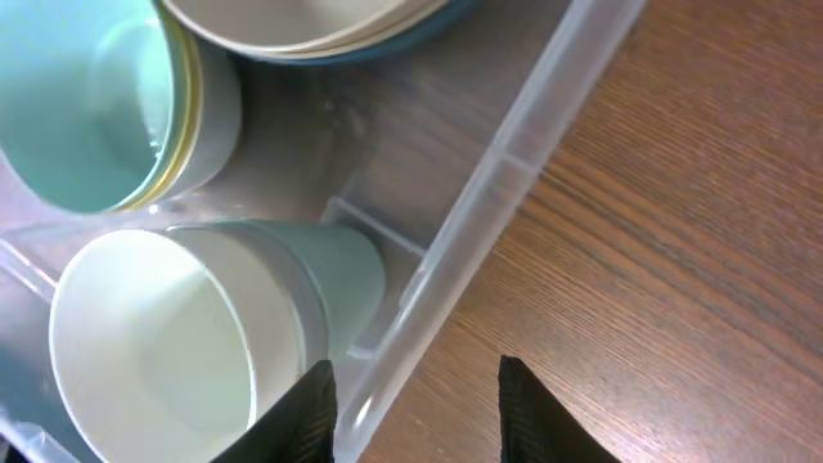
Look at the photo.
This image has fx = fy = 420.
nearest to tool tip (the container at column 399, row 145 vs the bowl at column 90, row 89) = container
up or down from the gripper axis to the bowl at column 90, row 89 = up
